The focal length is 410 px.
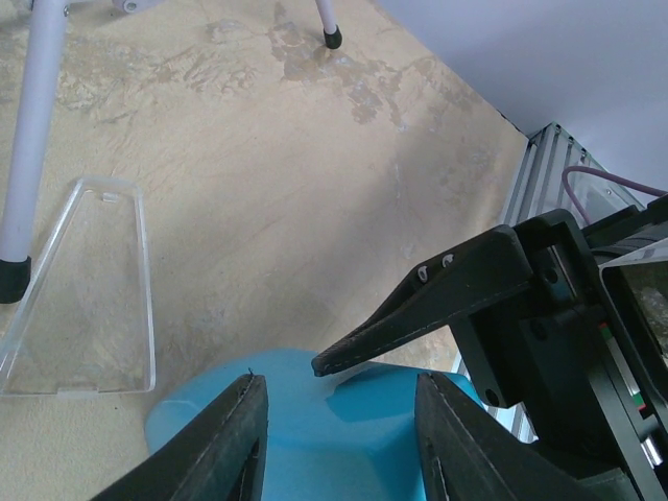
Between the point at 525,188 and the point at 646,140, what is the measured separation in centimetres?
24.6

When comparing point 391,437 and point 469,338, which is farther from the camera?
point 469,338

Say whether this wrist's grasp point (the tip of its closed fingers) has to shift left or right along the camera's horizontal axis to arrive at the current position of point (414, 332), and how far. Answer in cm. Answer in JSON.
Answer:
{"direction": "right", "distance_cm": 2.5}

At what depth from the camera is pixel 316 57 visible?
0.449 meters

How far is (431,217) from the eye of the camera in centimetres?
42.9

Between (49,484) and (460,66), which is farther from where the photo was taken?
(460,66)

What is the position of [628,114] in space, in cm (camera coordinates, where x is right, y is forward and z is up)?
(43.5, 59.7, 20.4)

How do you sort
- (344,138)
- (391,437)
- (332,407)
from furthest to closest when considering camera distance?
(344,138)
(332,407)
(391,437)

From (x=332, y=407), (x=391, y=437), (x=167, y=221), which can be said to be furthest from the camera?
(x=167, y=221)

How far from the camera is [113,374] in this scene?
241 mm

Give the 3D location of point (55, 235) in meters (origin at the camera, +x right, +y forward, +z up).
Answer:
(-0.178, 0.257, 0.010)

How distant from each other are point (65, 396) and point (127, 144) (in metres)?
0.180

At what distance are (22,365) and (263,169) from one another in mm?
218

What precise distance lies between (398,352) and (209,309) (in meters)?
0.158

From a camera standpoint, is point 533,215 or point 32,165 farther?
point 533,215

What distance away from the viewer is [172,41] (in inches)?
14.42

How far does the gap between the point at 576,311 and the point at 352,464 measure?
90mm

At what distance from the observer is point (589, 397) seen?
13.1cm

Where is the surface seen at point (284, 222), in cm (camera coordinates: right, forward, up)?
(-4.3, 34.1, 2.4)

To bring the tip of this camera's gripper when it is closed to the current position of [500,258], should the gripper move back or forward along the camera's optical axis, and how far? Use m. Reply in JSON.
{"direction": "forward", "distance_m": 0.039}

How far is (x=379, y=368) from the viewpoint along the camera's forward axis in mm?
152

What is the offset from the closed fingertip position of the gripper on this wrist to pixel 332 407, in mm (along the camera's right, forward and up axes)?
(-2, 33, -15)

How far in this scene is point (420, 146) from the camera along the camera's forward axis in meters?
0.468

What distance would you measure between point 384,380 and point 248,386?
2.56 inches

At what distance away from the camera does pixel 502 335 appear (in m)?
0.170

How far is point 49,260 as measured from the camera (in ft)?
0.821

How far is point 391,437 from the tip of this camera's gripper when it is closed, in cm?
2.0
